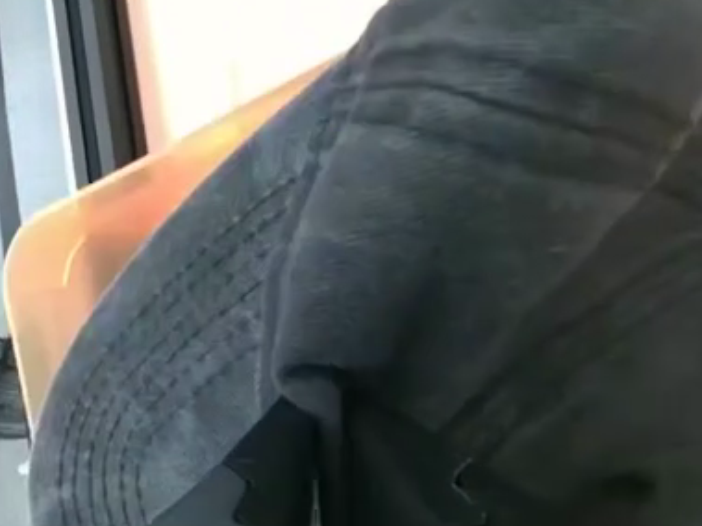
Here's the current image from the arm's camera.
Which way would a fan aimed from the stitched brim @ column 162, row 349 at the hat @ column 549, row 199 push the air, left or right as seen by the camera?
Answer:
right
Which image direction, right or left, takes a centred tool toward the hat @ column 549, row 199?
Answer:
right
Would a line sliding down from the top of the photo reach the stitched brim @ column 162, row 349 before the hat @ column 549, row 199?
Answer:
no
